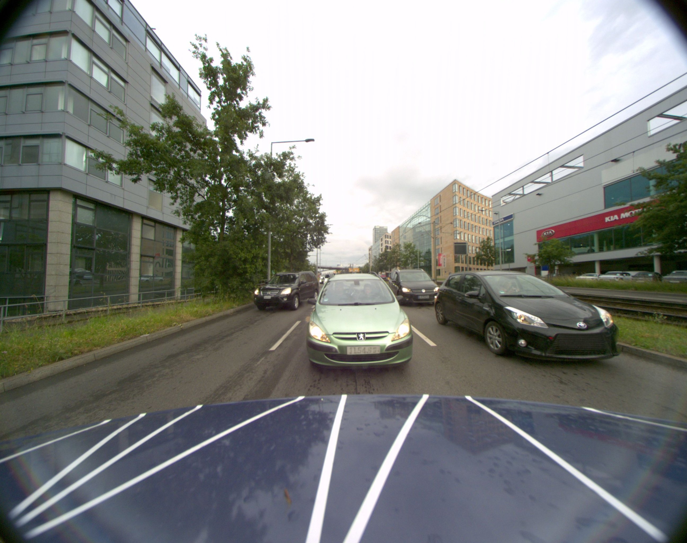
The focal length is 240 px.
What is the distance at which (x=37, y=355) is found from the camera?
427cm

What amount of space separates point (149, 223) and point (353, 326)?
87.1 feet

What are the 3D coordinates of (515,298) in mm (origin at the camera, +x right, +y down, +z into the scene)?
(3854, 544, 5459)

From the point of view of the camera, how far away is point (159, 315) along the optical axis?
9795mm

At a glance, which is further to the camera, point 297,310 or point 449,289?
point 297,310

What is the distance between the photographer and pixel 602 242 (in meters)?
40.3

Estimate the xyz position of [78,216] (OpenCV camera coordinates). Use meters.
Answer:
(-17.97, -3.90, 16.27)

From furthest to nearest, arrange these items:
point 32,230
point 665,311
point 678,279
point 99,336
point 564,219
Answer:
1. point 564,219
2. point 678,279
3. point 32,230
4. point 665,311
5. point 99,336

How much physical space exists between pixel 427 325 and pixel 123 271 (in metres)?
23.7

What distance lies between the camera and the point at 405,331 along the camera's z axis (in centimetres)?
375

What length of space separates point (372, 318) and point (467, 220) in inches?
3150

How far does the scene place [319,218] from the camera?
2743 cm

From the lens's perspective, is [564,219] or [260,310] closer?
[260,310]

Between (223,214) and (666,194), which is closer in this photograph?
(223,214)

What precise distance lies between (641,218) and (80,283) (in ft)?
127

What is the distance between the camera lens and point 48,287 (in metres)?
15.0

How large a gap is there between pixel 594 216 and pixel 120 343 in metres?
48.7

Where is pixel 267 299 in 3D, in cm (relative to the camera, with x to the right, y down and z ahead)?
(-308, 100, 964)

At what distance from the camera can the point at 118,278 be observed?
62.3ft

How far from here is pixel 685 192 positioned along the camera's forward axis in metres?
16.5

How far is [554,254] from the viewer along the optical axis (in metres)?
27.8

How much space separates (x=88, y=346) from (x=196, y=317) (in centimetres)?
332

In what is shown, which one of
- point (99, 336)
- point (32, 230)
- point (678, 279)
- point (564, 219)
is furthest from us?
point (564, 219)
